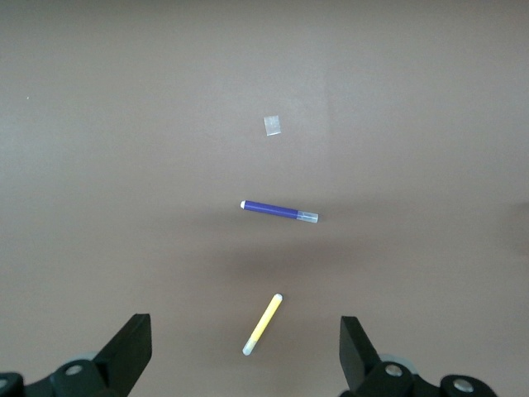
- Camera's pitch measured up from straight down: 10°
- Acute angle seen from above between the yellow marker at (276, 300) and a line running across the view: 62°
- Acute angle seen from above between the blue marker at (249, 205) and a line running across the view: 11°
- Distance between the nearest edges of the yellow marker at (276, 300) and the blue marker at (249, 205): 5.4 in
